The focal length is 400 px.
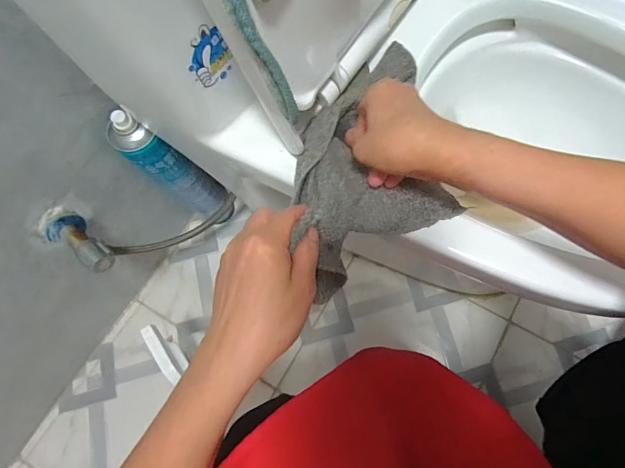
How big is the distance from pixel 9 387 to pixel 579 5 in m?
0.90

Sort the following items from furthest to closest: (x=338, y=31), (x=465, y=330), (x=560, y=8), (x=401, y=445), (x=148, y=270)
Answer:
(x=148, y=270)
(x=465, y=330)
(x=560, y=8)
(x=401, y=445)
(x=338, y=31)

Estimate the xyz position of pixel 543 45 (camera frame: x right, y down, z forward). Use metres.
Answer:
(0.275, -0.223, 0.435)

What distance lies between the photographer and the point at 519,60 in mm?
458

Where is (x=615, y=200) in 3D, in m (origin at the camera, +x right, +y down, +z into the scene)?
(0.182, -0.020, 0.214)

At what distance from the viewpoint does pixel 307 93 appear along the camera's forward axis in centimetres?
32.3

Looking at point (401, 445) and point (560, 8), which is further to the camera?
point (560, 8)

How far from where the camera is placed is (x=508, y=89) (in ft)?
1.59

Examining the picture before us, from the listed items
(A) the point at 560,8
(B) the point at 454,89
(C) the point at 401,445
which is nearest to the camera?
(C) the point at 401,445

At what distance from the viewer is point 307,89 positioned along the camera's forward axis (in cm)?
32.0

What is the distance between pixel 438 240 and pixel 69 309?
589 mm

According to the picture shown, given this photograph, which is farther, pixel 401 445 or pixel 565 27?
pixel 565 27

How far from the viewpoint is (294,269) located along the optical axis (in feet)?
0.94

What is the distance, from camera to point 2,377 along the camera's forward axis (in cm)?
61.8

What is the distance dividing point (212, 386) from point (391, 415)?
0.20m

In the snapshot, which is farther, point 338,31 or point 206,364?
point 338,31

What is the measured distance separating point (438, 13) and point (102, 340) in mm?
741

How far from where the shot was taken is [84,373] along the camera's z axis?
2.447 feet

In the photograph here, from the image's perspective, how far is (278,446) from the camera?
0.30 metres

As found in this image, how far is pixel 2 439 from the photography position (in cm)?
67.4

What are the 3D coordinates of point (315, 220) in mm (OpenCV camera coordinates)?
(4, -10, 321)

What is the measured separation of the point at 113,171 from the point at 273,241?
405 millimetres

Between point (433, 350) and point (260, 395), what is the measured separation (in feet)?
1.00
